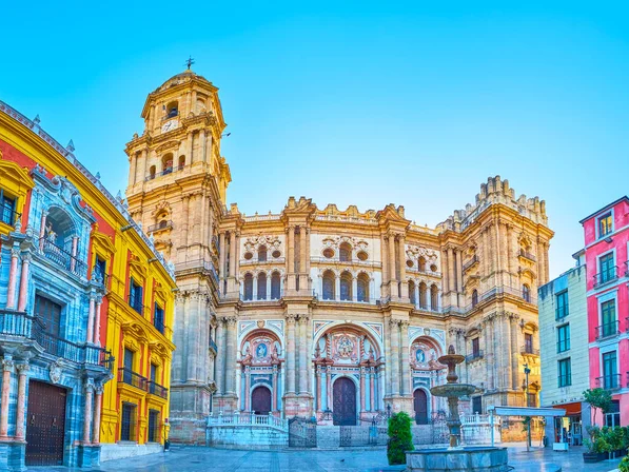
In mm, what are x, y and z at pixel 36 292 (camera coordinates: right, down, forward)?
(-8155, 1653, 20584)

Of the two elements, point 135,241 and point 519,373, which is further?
point 519,373

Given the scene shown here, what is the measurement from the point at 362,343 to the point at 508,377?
10.6 m

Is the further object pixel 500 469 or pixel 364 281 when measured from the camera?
pixel 364 281

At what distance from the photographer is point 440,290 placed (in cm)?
5431

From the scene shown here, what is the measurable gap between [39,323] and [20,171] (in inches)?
172

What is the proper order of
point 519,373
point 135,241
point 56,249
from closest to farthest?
1. point 56,249
2. point 135,241
3. point 519,373

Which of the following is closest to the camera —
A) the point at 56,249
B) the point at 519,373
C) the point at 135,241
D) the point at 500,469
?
the point at 500,469

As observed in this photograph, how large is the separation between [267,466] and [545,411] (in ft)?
47.2

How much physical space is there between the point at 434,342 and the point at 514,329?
6702mm

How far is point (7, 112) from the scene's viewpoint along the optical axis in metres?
19.5

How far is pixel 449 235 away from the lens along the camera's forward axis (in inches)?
2170

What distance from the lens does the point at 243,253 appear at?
171 ft

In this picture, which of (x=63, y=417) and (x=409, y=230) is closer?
(x=63, y=417)

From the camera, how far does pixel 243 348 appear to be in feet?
163

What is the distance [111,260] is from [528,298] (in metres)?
34.7

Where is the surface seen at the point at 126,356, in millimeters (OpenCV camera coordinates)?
(-7189, 4624, 26912)

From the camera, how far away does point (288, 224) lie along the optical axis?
51.6m

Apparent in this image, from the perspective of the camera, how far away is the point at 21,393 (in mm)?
18474

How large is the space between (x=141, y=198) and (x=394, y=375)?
21516mm

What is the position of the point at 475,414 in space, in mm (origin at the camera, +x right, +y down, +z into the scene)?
(10241, 11346, 44586)

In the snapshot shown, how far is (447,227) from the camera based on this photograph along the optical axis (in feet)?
188

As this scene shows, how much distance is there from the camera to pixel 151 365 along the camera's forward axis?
99.3 ft
